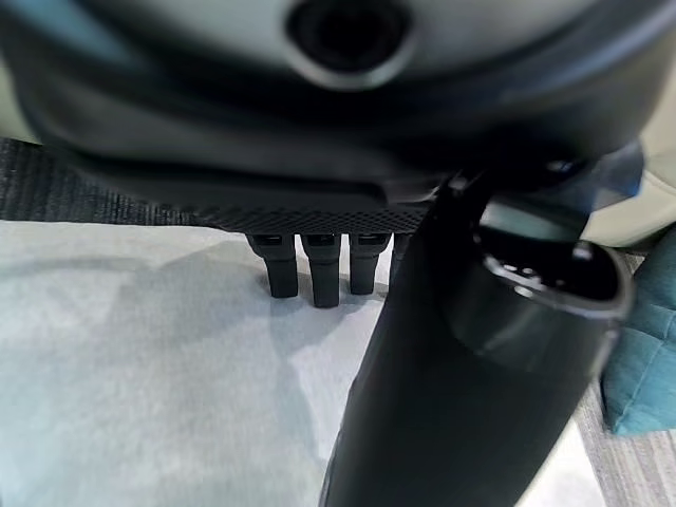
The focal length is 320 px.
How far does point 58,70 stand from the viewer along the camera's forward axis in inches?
1.87

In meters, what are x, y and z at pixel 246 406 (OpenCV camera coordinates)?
(-0.053, 0.069, 0.159)

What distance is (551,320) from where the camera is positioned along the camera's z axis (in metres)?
0.061

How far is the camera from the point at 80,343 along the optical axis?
0.153 meters

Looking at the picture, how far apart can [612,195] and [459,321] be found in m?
0.042

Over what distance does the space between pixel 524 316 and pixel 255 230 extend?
3.17 inches

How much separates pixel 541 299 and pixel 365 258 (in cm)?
9.5

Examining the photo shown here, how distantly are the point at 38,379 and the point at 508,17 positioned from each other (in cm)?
22.8

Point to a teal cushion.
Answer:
(640, 363)

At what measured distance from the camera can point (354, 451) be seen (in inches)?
3.59

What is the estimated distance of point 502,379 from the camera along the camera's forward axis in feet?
0.216

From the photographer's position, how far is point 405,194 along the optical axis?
2.91 inches

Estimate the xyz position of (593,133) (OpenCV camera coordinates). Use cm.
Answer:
(4.4, -2.4, 5.9)

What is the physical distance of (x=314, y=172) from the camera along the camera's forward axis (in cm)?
6.7

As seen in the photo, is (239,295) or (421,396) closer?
(421,396)

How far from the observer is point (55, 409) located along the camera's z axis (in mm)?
151

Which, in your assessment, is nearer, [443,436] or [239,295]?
[443,436]

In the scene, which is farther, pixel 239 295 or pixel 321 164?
pixel 239 295
